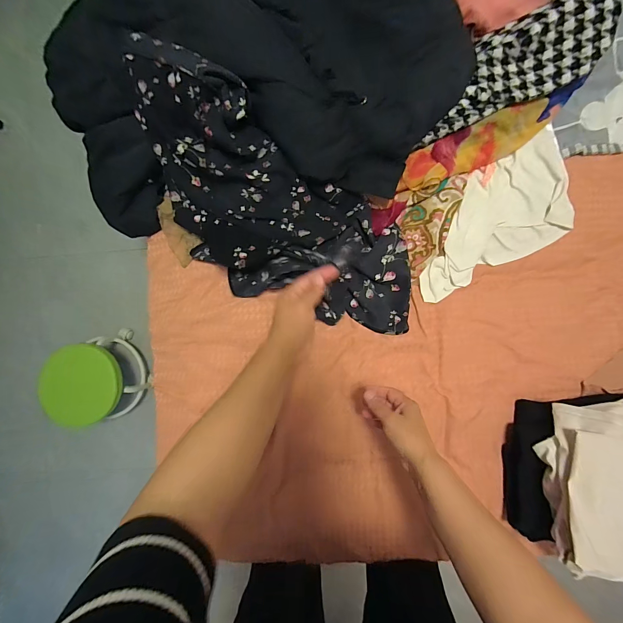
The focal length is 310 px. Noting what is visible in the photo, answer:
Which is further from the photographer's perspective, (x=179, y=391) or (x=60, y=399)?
(x=60, y=399)

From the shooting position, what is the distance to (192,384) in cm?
60.9

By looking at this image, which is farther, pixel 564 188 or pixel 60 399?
pixel 60 399

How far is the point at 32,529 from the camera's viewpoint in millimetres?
1243

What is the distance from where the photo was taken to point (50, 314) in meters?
1.18

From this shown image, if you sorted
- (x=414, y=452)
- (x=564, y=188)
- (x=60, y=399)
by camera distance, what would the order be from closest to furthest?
(x=414, y=452) → (x=564, y=188) → (x=60, y=399)

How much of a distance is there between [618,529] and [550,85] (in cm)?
65.9

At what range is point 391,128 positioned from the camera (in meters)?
0.48

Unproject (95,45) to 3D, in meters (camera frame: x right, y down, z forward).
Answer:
(-0.325, -0.401, 0.469)

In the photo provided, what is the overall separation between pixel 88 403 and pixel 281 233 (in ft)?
2.72

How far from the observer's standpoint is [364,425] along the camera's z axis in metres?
0.59

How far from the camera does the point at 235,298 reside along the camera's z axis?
23.85 inches

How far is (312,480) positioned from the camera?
0.58 metres

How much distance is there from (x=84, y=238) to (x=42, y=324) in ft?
1.22

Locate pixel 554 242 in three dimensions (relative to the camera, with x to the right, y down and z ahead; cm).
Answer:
(45.3, -12.8, 58.1)

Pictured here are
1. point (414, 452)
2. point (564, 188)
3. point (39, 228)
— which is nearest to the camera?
point (414, 452)

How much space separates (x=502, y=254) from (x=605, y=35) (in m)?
0.33

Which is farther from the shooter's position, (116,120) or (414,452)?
(116,120)

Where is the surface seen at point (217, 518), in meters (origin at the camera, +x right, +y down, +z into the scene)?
(-0.087, 0.192, 0.289)

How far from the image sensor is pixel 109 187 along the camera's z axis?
0.57 m

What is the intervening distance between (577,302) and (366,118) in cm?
51.0

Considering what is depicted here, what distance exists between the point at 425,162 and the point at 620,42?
461 mm

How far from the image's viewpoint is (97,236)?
50.91 inches
